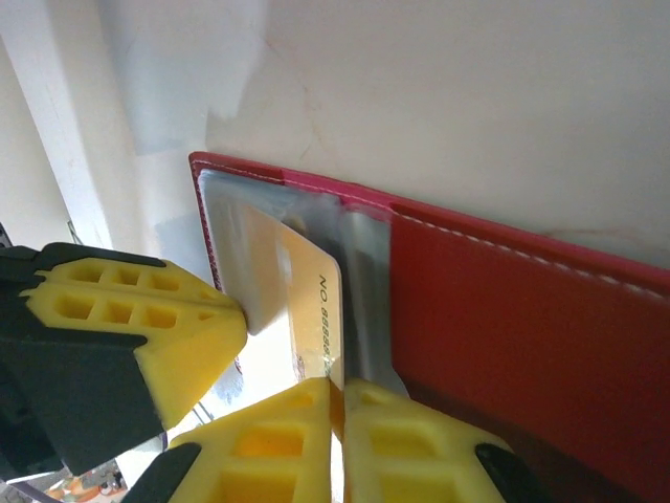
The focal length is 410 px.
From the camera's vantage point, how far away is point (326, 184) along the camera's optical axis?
0.322 ft

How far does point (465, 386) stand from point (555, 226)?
0.122 ft

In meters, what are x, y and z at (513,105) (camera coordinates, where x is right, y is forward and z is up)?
(0.027, 0.061, 0.022)

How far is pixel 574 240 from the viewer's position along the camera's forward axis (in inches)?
2.40

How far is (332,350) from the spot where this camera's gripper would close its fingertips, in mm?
11

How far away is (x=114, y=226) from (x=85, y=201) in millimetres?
114

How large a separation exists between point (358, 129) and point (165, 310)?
0.087 metres

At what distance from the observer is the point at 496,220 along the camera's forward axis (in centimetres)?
7.0

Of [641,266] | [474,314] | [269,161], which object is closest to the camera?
[641,266]

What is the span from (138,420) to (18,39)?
47.5 centimetres

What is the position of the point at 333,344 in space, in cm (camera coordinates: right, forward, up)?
(0.0, 9.4, -2.1)

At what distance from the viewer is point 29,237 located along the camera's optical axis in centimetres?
60.2

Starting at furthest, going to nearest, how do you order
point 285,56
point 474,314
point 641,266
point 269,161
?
point 269,161
point 285,56
point 474,314
point 641,266

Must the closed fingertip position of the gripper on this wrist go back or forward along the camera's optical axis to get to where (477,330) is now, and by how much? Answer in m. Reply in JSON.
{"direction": "back", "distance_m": 0.018}

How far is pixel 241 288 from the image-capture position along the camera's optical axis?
0.460ft

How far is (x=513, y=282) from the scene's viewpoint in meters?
0.067

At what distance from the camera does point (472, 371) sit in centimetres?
8.0

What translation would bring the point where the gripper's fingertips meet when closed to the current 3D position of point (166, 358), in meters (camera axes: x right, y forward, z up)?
(-0.049, 0.025, 0.003)

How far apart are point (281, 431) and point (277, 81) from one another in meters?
0.082

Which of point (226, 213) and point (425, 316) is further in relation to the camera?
point (226, 213)

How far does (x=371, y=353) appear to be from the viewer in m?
0.102

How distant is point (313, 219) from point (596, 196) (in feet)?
0.194

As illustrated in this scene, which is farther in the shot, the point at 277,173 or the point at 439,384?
the point at 277,173

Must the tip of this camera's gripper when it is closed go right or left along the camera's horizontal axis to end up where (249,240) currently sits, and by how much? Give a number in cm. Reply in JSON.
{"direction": "left", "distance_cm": 2.6}

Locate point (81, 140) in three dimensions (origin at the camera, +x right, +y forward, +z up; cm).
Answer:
(-21.1, 34.2, 9.3)

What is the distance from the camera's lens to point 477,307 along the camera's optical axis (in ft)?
0.243

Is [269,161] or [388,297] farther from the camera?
[269,161]
